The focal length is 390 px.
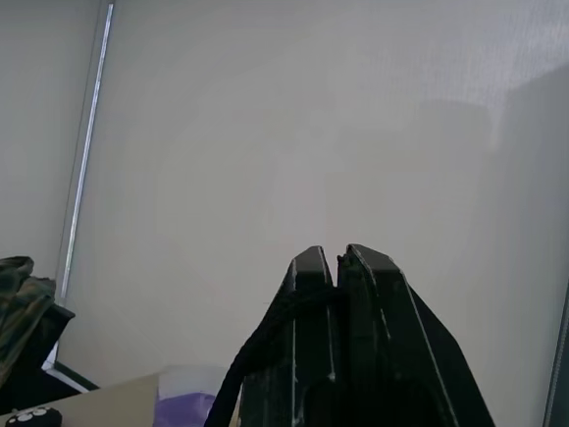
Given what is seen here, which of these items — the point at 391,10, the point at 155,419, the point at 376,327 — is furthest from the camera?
the point at 391,10

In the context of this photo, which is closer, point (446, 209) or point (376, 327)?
point (376, 327)

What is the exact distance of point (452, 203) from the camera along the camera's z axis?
59.9 cm

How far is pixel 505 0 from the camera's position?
1.877 feet

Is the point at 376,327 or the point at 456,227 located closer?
the point at 376,327

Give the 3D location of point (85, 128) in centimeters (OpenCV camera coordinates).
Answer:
(-55.1, -23.7, 107.3)

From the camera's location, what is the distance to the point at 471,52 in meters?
0.592

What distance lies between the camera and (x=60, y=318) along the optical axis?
0.802 m

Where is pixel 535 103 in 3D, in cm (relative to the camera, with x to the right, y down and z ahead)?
(35.9, -15.8, 54.3)

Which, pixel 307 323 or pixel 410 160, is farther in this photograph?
pixel 410 160

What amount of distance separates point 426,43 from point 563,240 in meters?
0.367

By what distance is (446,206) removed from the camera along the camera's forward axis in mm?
603

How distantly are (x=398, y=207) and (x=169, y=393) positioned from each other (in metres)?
0.448

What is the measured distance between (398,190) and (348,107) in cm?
17.8

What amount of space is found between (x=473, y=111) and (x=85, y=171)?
0.977 metres

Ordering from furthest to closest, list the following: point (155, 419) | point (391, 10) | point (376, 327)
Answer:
point (391, 10)
point (155, 419)
point (376, 327)

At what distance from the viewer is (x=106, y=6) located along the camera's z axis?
3.442 feet

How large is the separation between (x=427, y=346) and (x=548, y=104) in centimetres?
61.3

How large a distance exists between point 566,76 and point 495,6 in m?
0.152

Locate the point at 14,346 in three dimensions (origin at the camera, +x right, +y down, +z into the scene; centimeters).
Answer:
(-56.4, 27.7, 79.8)

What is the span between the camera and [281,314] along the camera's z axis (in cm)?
6.7

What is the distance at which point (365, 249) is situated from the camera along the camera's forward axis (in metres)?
0.089

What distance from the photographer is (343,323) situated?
68 mm
